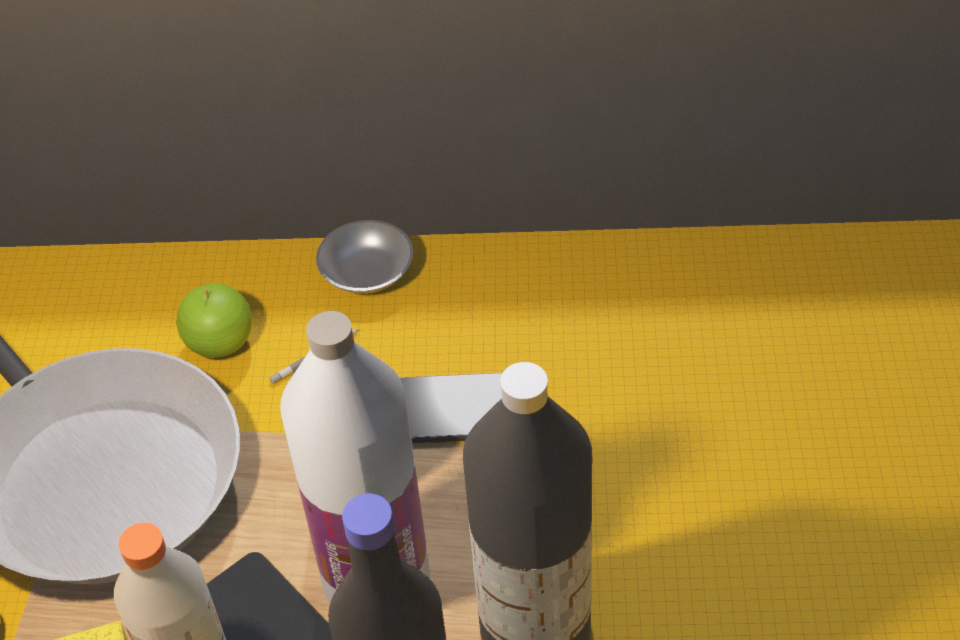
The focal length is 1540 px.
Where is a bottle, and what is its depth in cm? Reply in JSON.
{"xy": [530, 514], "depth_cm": 102.0}
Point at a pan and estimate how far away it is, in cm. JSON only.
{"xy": [107, 458], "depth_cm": 134.3}
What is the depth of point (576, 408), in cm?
135.9
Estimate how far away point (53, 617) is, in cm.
124.5
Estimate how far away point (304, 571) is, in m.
1.262
